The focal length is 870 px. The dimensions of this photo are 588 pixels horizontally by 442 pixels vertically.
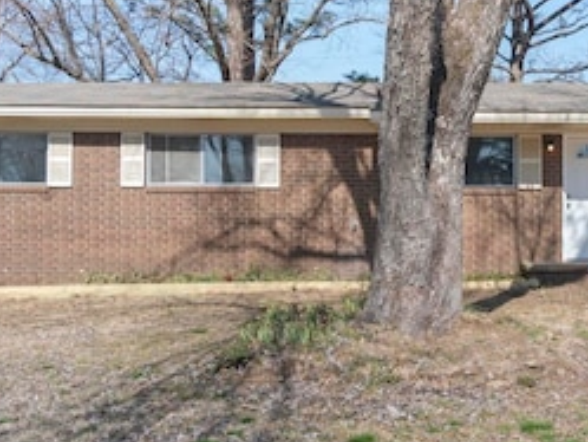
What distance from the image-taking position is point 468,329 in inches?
278

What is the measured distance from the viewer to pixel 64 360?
759 centimetres

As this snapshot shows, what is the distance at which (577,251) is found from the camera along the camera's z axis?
39.1ft

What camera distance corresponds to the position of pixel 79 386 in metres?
6.62

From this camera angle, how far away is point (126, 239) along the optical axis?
12732mm

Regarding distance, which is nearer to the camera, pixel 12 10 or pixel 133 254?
pixel 133 254

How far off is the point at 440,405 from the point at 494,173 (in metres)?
7.06

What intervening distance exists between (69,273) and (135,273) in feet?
2.91

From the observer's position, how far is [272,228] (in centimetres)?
1256

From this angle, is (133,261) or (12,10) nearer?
(133,261)

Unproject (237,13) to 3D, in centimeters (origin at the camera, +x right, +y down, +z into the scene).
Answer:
(-124, -472, 1993)

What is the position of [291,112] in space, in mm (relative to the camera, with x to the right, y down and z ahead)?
(-8, -1470, 11813)

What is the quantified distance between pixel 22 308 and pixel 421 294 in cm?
602

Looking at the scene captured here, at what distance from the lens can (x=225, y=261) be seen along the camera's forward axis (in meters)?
12.7

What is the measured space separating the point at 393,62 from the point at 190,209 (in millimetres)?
6316

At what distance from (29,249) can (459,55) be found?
8.01 metres

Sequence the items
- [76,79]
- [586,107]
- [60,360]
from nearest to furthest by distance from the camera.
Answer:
[60,360], [586,107], [76,79]

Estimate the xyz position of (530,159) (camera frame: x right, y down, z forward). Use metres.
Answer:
(3.34, -0.86, 11.90)

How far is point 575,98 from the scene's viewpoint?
12609mm

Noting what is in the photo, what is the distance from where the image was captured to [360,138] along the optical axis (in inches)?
483

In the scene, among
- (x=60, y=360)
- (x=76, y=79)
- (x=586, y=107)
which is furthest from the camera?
(x=76, y=79)

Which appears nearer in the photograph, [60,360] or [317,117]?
[60,360]

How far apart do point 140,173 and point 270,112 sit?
2.11 meters
